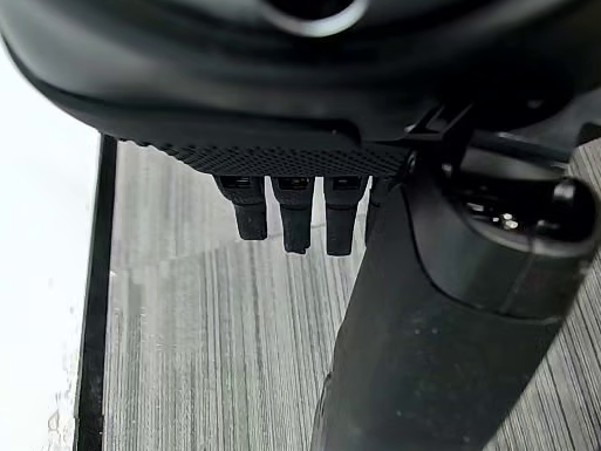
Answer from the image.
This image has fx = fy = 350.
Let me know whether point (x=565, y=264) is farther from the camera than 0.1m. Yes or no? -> no
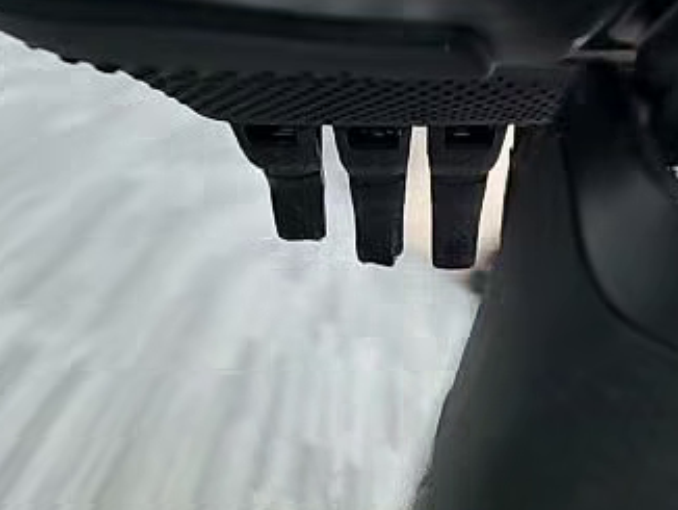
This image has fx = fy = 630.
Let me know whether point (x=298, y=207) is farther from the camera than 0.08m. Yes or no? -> yes
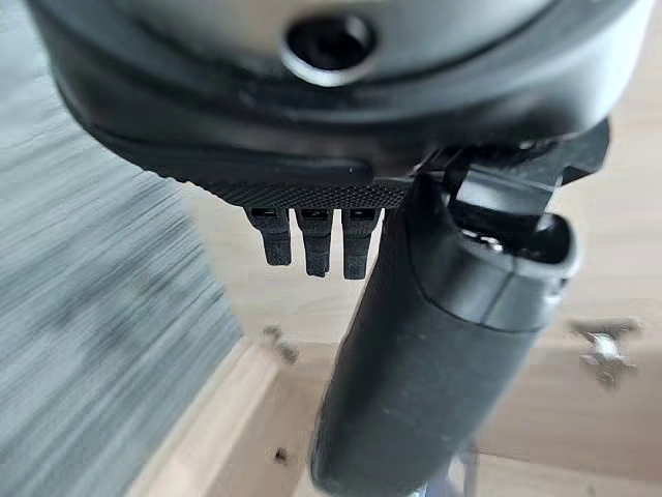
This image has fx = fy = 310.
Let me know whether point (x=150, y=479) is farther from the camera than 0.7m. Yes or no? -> no
